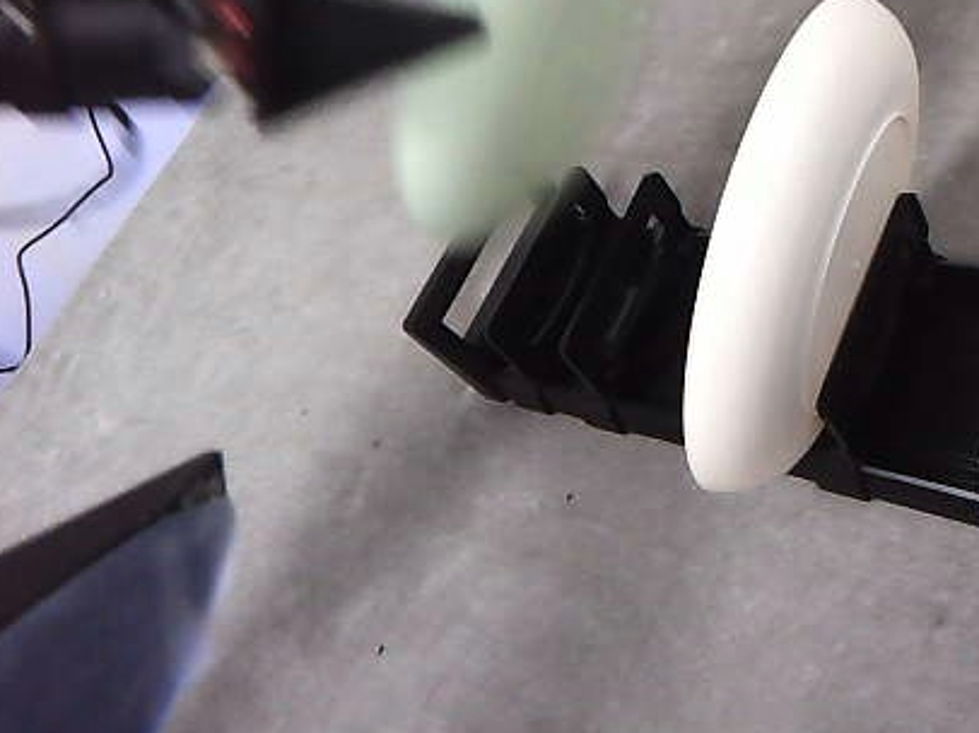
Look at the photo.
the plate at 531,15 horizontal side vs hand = Left
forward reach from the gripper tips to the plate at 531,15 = 29.2 centimeters
